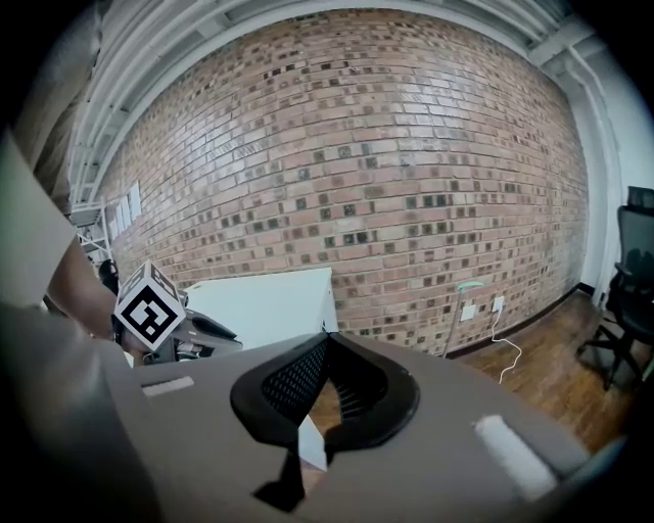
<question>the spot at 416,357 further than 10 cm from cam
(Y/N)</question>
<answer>N</answer>
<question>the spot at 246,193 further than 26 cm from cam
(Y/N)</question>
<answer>Y</answer>
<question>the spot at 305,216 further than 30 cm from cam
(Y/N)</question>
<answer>Y</answer>
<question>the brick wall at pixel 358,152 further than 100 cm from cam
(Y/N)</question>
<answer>N</answer>
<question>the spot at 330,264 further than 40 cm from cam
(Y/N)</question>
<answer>Y</answer>
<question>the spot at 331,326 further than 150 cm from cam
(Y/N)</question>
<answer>N</answer>
